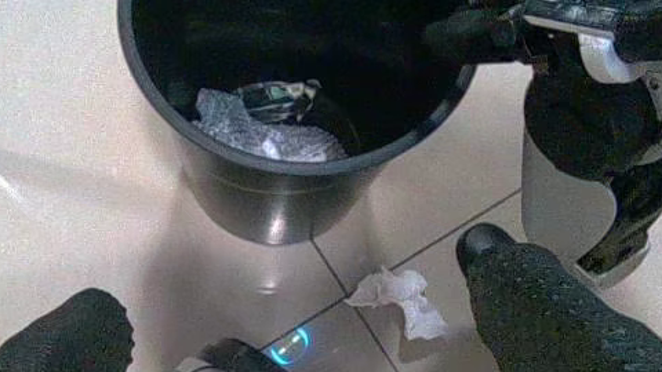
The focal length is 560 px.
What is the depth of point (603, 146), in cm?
29.8
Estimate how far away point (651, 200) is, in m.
0.344
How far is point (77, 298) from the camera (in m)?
0.099
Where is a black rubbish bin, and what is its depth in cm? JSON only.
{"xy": [247, 15], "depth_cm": 52.9}
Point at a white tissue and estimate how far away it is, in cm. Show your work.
Position in the image: (382, 288)
Endpoints: (366, 278), (447, 326)
Span in pixels = √((447 − 366)² + (326 − 278)²) = 94 px
Actual span ≈ 9.6 cm
Distance = focal length × actual span ÷ span in pixels = 560 × 9.6 ÷ 94 = 57.2 cm
